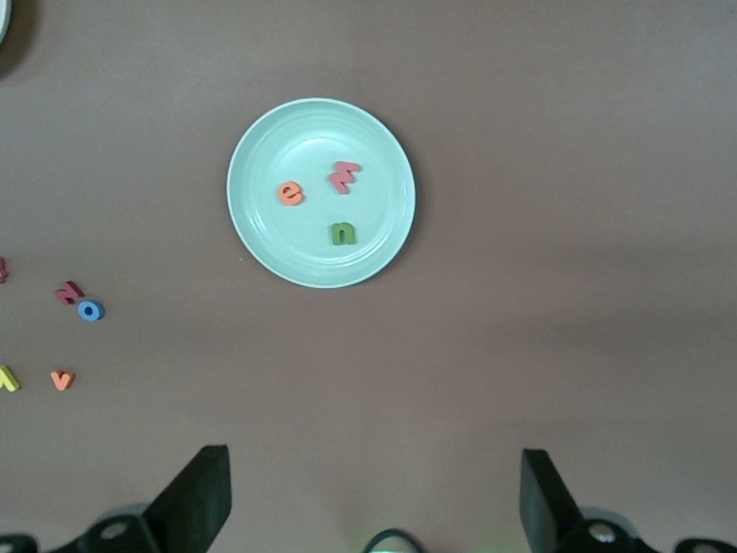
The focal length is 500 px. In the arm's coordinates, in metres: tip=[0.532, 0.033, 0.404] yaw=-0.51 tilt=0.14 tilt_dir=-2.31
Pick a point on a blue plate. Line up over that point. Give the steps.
Blue plate: pixel (328, 232)
Where the gripper would land: (410, 240)
Gap right in the picture ~ -0.092 m
Gap up in the picture ~ 0.011 m
Picture right, in the arm's axes = (cos(yaw), sin(yaw)) = (cos(-0.51), sin(-0.51)) = (0.873, -0.488)
Picture up, in the arm's axes = (-sin(yaw), cos(yaw)) = (0.488, 0.873)
Move = gap right * picture right + gap up * picture up = -0.092 * (0.873, -0.488) + 0.011 * (0.488, 0.873) = (-0.075, 0.054) m
Goal = tip + move = (0.532, 0.033) + (-0.075, 0.054) = (0.457, 0.087) m
Distance to move = sqrt((-0.075)**2 + 0.054**2) = 0.092 m
Lined up to begin with (within 0.02 m)? 0.092 >= 0.02, so no
